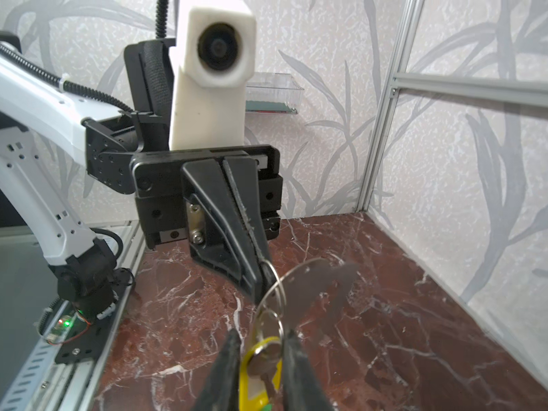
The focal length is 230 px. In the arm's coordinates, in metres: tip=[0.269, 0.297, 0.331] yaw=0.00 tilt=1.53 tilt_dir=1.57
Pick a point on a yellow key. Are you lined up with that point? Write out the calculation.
Yellow key: pixel (250, 388)
Spot straight below the gripper: (255, 339)
Error right in the image ≈ -0.002 m
Error up in the image ≈ -0.019 m
Image right, in the arm's axes = (cos(yaw), sin(yaw)) = (cos(0.00), sin(0.00)) = (1.000, 0.000)
Image up, in the arm's axes = (-sin(yaw), cos(yaw)) = (0.000, 1.000)
Move = error right · image right + error up · image up = -0.002 · (1.000, 0.000) + (-0.019) · (0.000, 1.000) = (-0.002, -0.019) m
New position = tip + move = (0.269, 0.297) + (-0.002, -0.019) = (0.267, 0.278) m
Length of the move = √((-0.002)² + (-0.019)²) = 0.019 m
Lined up (within 0.02 m)? 0.019 < 0.02, so yes
